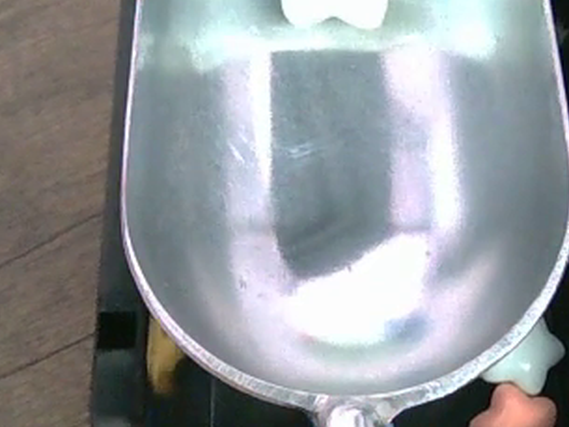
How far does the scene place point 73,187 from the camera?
0.753 feet

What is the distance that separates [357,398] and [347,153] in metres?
0.042

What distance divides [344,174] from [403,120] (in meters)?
0.012

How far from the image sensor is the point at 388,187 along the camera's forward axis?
0.108 meters

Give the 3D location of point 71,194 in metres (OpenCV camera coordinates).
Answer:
(-0.064, -0.006, 0.229)

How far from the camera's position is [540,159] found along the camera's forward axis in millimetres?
97

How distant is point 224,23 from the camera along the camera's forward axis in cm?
11.9

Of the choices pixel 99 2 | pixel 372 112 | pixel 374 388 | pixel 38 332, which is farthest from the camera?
pixel 99 2

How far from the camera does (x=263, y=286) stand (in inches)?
4.17

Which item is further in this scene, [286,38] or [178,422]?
[178,422]

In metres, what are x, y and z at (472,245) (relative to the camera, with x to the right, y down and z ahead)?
(0.026, 0.004, 0.101)

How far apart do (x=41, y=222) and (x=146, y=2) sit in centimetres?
12.7

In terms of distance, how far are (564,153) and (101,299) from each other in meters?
0.085

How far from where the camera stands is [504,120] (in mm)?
103

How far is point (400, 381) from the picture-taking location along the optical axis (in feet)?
0.301

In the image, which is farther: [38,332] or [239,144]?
[38,332]

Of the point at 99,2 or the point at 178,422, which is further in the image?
the point at 99,2

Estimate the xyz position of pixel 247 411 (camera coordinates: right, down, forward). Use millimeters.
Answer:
(-10, 55, 203)

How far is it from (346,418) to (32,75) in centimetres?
19.7

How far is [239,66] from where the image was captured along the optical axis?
118mm

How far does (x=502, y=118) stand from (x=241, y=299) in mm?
45

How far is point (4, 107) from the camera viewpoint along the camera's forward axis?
0.239 m

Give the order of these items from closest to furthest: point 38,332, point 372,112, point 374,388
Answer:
point 374,388
point 372,112
point 38,332
